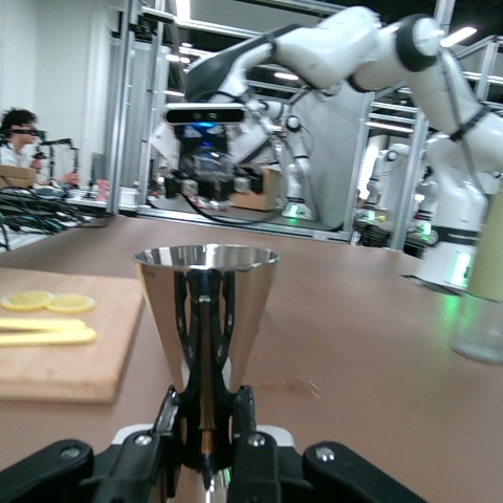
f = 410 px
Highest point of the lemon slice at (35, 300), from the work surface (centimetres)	2.4
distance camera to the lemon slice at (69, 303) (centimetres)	47.3
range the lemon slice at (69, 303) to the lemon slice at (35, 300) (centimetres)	3.8
